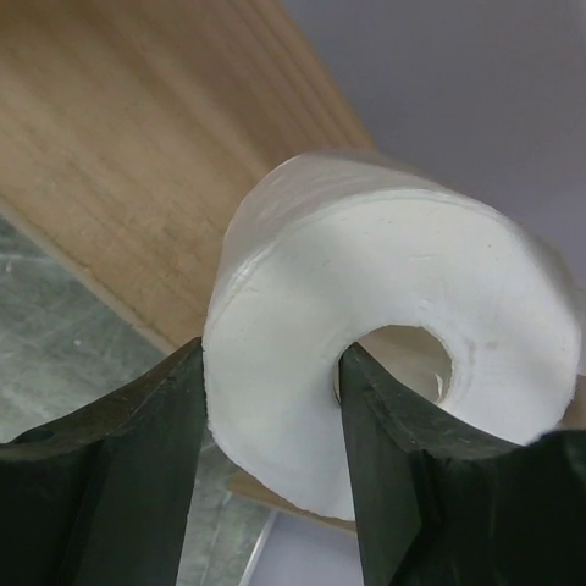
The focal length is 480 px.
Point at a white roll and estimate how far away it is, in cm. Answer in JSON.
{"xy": [347, 247], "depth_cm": 12.3}
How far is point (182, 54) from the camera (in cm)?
22.8
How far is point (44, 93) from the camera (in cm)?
18.3
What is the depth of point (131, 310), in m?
0.200
